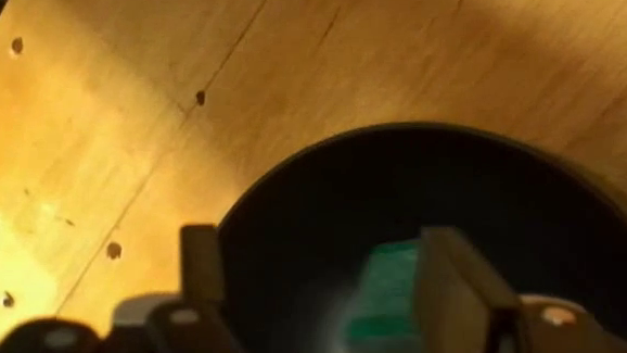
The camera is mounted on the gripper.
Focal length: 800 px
<question>Which one's nearer, the surface at column 388, row 314 or the surface at column 589, row 345?</question>
<answer>The surface at column 589, row 345.</answer>
<question>Between the surface at column 55, row 160 and the surface at column 433, row 175, which is nearer the lens?</question>
<answer>The surface at column 433, row 175.</answer>
<question>How far from the camera would you say the surface at column 439, row 147 is?</question>
<answer>0.300 metres.</answer>
<question>Is the surface at column 155, row 39 less than 0.95 metres from the camera?</question>
<answer>Yes.</answer>
<question>please estimate depth for the surface at column 157, row 209</question>
<answer>0.397 metres.</answer>
